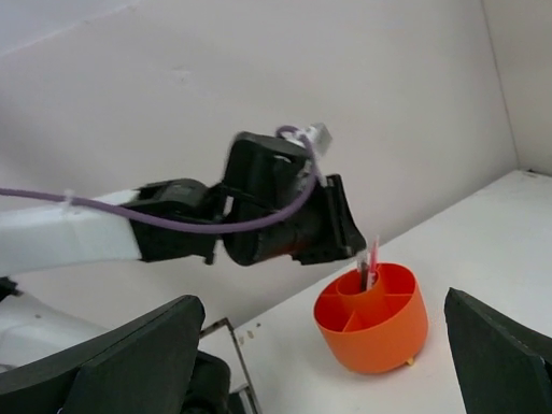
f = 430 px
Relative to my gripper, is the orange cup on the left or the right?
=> right
